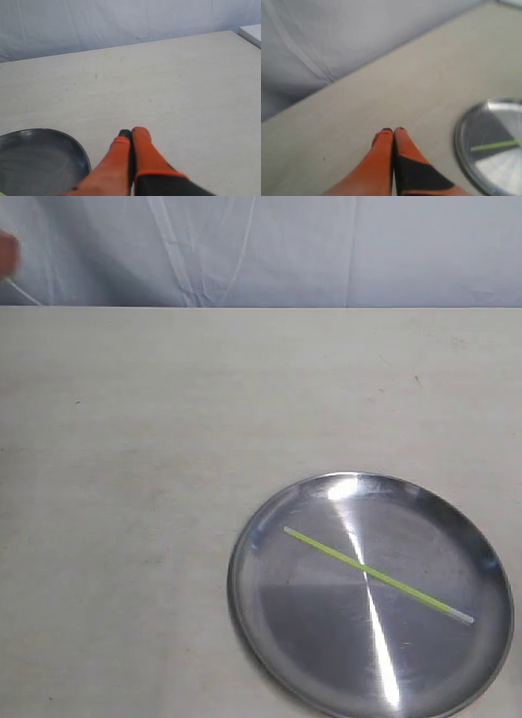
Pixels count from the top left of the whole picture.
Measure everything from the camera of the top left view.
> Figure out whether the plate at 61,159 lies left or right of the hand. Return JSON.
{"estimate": "left"}
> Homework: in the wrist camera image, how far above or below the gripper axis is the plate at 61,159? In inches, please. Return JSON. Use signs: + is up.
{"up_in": -5.9}
